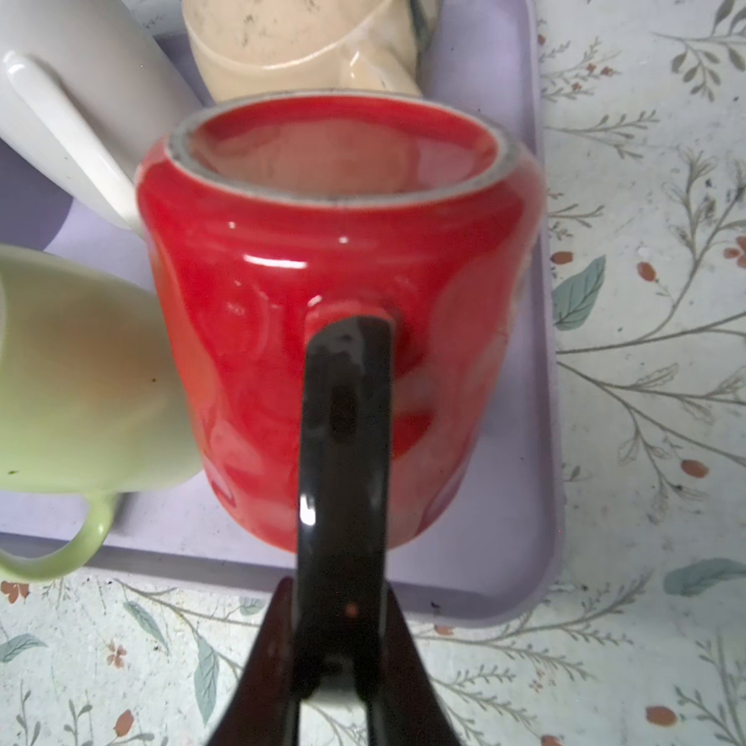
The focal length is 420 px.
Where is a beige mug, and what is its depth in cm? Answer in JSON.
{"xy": [277, 45], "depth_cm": 13.7}
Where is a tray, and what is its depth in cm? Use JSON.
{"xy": [476, 568], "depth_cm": 15.8}
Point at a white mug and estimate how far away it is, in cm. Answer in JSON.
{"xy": [57, 68], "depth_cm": 15.3}
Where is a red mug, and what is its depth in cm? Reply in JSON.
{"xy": [327, 206], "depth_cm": 6.5}
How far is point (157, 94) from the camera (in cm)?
18.8
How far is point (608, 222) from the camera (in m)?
0.173
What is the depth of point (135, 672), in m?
0.189
